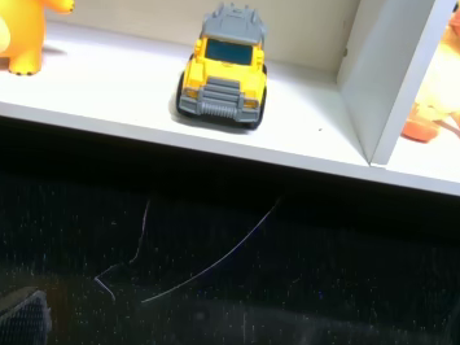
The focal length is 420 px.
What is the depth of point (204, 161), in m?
0.45
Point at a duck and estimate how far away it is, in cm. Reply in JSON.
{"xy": [445, 94], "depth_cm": 34.0}
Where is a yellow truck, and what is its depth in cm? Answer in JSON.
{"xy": [223, 84], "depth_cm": 28.3}
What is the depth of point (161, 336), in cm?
26.5
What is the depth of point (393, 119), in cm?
28.8
